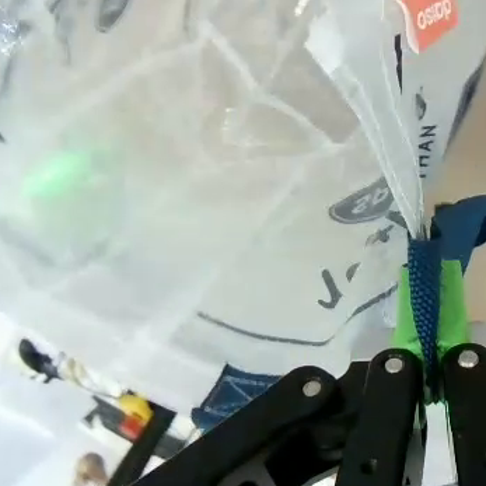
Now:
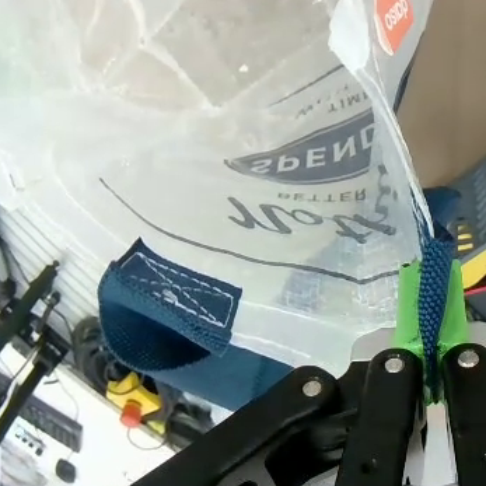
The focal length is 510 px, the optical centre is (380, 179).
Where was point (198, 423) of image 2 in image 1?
hidden
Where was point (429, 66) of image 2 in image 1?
out of view
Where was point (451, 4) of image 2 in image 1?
out of view
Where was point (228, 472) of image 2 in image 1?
on the gripper
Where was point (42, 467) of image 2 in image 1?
out of view
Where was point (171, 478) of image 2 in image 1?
on the gripper
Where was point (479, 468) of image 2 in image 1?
on the gripper
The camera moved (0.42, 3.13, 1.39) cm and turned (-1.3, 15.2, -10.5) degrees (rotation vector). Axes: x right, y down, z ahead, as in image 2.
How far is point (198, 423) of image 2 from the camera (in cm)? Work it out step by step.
Same point in image 1: hidden, so can't triangulate
Depth by eye ≈ 82.0 cm
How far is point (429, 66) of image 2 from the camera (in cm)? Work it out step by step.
Same point in image 1: out of view, so can't triangulate
Depth by eye ≈ 38.1 cm
